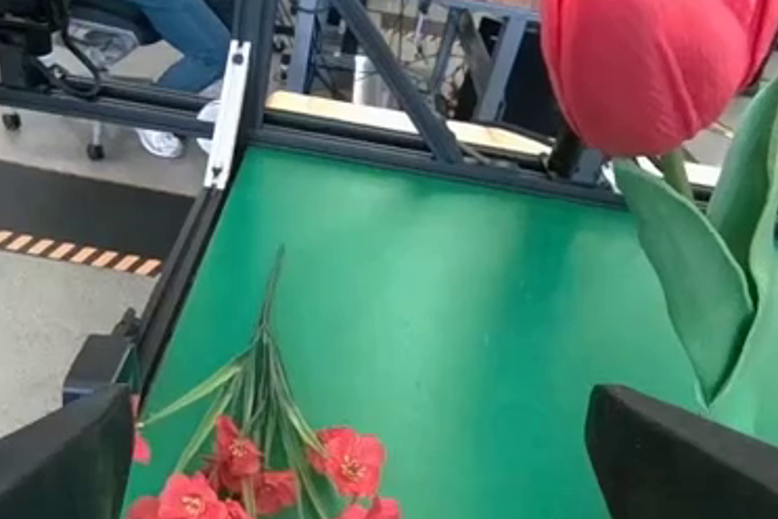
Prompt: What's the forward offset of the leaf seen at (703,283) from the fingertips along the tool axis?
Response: Approx. 2.2 in

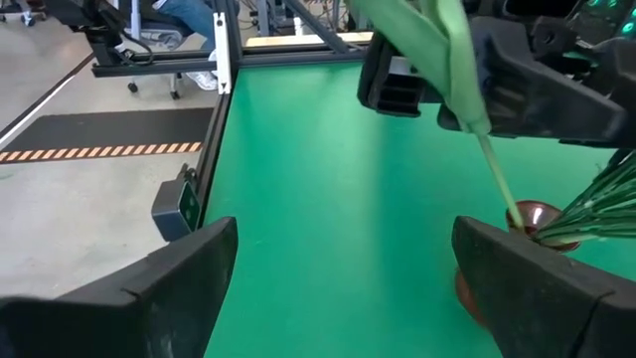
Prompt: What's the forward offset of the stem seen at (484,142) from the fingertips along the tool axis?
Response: Approx. 3.2 in

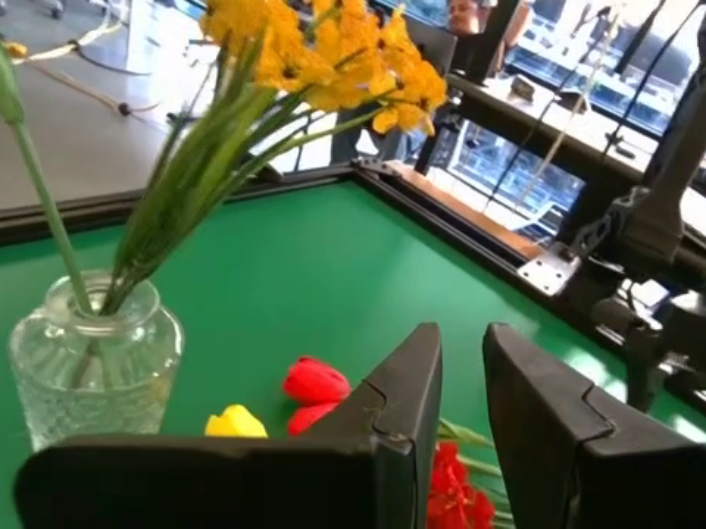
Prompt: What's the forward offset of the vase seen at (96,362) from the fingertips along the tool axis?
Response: Approx. 3.5 in

